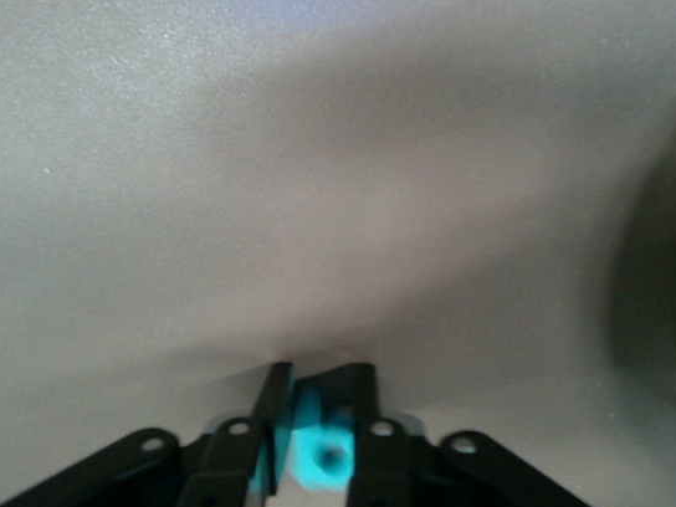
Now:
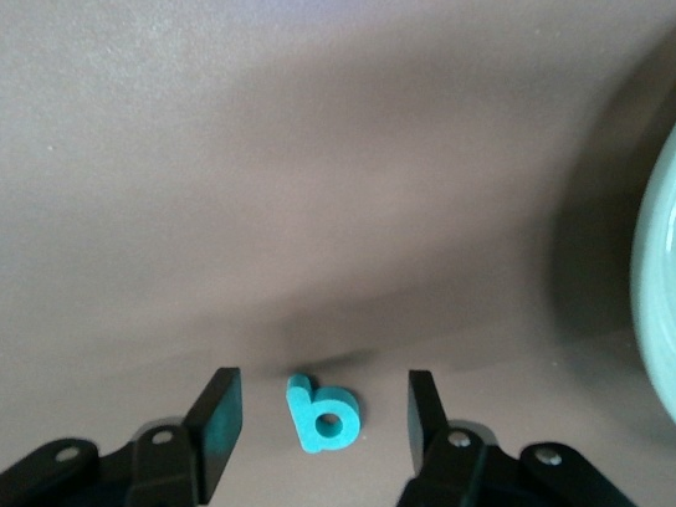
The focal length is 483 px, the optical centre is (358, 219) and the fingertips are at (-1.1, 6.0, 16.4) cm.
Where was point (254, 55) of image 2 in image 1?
[278, 67]
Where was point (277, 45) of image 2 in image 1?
[306, 55]
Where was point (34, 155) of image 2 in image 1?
[28, 179]
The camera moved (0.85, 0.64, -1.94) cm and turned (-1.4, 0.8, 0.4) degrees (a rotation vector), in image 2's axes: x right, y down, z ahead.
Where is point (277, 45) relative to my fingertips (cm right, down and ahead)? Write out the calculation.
Match in image 1: (306, 55)
Lens distortion: small
With the camera's turn undone = (306, 55) rotated by (1.4, -0.8, -0.4) degrees = (297, 42)
Shift in x = 297 − 277 = 20 px
Pixels from centre = 297 − 358 = -61 px
Depth = (focal length × move right − pixels from centre × move ahead) / shift = (483 × 0.85 − (-61) × (-1.94)) / 20 = (410.55 − 118.34) / 20 = 292.21 / 20 = 14.6 cm
Right of the camera = (x − centre x) × depth / focal length = (277 − 358) × 14.6 / 483 = -2.4 cm
Down from the camera = (y − centre y) × depth / focal length = (45 − 219) × 14.6 / 483 = -5.3 cm
From the fingertips = (right, down, depth) − fingertips = (-2.4, -5.3, 14.6) − (-1.1, 6.0, 16.4) = (-1.3, -11.3, -1.8) cm
Would the fingertips close on that exact spot? no
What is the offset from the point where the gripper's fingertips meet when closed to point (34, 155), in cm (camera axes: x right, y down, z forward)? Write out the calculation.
Match in image 1: (28, 179)
Lens distortion: small
With the camera's turn undone = (28, 179) rotated by (1.4, -0.8, -0.4) degrees = (17, 169)
Shift in x = 17 − 34 = -17 px
Pixels from centre = 17 − 358 = -341 px
Depth = (focal length × move right − pixels from centre × move ahead) / shift = (483 × 0.85 − (-341) × (-1.94)) / (-17) = (410.55 − 661.54) / (-17) = -250.99 / (-17) = 14.8 cm
Right of the camera ≈ -10.1 cm
Down from the camera ≈ -2.0 cm
From the fingertips = (right, down, depth) − fingertips = (-10.1, -2.0, 14.8) − (-1.1, 6.0, 16.4) = (-9.0, -8.0, -1.6) cm
Would the fingertips close on that exact spot? no
